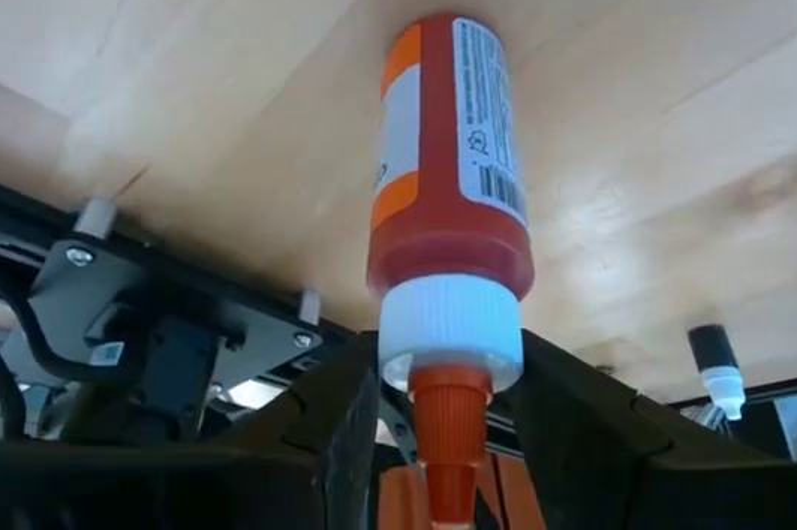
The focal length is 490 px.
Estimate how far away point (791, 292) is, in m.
0.238
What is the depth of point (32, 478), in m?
0.035
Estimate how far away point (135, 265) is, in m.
0.194
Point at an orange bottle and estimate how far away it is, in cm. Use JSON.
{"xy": [444, 156], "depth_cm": 10.0}
